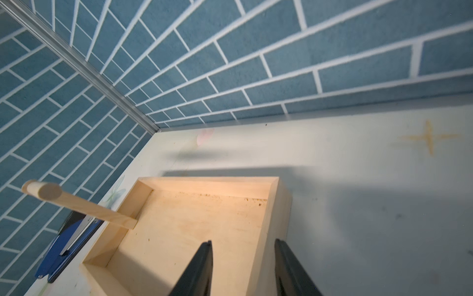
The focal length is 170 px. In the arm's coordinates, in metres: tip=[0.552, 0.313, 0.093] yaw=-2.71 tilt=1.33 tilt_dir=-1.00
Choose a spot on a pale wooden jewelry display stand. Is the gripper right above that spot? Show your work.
Pale wooden jewelry display stand: at (191, 217)
Going straight down, the gripper lands at: (266, 267)
Error right in the image ≈ -0.125 m
Error up in the image ≈ 0.083 m
Image right, in the arm's axes = (cos(yaw), sin(yaw)) = (cos(-2.71), sin(-2.71)) = (-0.908, -0.418)
Image up, in the arm's axes = (-sin(yaw), cos(yaw)) = (0.418, -0.908)
Move = error right * image right + error up * image up = -0.125 * (-0.908, -0.418) + 0.083 * (0.418, -0.908) = (0.148, -0.023) m
Target = tip + move = (0.552, 0.313) + (0.148, -0.023) = (0.700, 0.290) m
Distance to move = sqrt(0.148^2 + (-0.023)^2) = 0.150 m
Lined up (within 0.02 m)? 0.150 >= 0.02, so no
